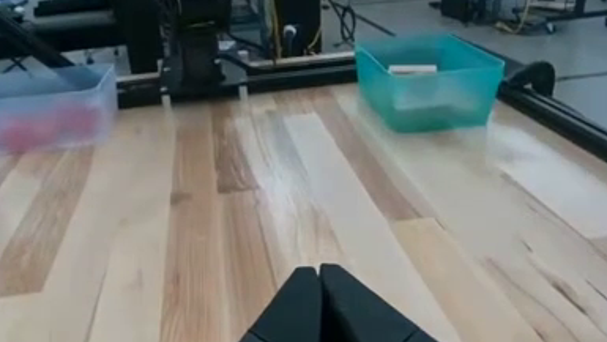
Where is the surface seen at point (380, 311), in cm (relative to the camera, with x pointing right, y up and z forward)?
(1.2, -2.3, 8.2)

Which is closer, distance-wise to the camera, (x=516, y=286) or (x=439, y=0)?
(x=516, y=286)

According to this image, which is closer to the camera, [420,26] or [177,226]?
[177,226]

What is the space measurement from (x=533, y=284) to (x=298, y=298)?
30.3cm

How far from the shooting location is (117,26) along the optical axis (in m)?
1.07

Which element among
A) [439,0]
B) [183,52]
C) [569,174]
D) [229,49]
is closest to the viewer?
[569,174]

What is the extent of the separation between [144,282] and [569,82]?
3.87 m

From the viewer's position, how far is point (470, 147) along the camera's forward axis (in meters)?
0.54

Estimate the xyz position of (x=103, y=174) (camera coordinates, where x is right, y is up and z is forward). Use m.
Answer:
(-0.208, -0.003, 0.516)

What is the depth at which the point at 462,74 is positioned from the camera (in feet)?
1.84

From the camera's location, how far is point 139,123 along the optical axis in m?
0.64

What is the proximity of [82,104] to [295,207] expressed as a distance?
29.5 centimetres

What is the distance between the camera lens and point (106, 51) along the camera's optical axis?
109.0 cm

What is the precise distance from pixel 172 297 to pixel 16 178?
28.4 cm

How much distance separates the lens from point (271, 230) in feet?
1.35

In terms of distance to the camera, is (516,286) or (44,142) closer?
(516,286)

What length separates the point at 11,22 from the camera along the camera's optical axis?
25.26 inches

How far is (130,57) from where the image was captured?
42.75 inches

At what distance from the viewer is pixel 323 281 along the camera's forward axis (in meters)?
0.10

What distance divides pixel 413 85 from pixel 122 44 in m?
0.76

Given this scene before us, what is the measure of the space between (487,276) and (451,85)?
27.0 cm

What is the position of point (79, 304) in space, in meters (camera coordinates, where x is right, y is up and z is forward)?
(-0.153, -0.091, 0.334)

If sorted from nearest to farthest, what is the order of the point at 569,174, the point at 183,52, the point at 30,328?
the point at 30,328 → the point at 569,174 → the point at 183,52
